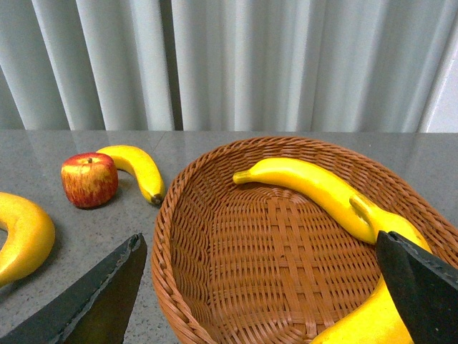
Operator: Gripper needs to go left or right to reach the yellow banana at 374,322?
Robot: right
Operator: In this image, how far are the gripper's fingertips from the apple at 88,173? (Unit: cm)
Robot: about 31.5 centimeters
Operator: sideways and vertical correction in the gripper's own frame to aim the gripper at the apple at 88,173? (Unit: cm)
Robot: 18.5 centimeters left, 10.6 centimeters down
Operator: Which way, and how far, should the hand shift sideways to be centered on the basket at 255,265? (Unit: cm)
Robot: 1.7 centimeters right
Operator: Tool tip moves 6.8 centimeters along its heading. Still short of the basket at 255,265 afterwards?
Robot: yep
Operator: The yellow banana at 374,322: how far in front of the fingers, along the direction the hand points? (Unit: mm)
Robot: about 33 millimeters
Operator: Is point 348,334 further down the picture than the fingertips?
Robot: yep
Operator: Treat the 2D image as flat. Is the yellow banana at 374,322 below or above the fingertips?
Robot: below
